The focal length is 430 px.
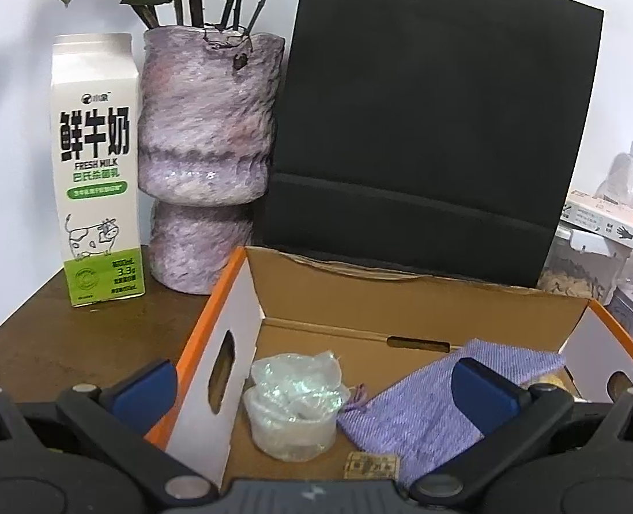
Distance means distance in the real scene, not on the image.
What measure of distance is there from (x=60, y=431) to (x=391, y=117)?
0.306 m

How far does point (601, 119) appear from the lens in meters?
0.400

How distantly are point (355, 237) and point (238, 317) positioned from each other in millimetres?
124

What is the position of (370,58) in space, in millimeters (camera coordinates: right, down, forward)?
(42, -153, 304)

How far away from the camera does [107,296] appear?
353 millimetres

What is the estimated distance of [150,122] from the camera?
1.045 feet

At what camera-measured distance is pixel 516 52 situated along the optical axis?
28.4cm

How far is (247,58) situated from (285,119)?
59 millimetres

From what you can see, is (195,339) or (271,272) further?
(271,272)

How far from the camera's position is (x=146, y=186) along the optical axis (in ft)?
1.110

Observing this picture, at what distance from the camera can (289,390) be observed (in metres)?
0.224

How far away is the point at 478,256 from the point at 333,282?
0.420ft

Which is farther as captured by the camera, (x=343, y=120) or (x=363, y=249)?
(x=363, y=249)

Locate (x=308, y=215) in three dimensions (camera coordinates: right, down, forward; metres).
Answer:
(-0.006, -0.035, 0.355)

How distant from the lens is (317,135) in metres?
0.331

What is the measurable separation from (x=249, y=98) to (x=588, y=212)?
320 millimetres

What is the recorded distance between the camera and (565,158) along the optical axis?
0.306 metres

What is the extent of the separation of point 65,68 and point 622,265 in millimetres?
533

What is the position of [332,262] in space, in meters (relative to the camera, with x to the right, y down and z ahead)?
(0.012, 0.004, 0.340)

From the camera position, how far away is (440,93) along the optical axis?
0.308 metres

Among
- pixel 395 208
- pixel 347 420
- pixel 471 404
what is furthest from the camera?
pixel 395 208

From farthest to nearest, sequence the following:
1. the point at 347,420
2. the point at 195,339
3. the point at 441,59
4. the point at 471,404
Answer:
the point at 441,59, the point at 347,420, the point at 195,339, the point at 471,404

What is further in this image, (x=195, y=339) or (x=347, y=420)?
(x=347, y=420)
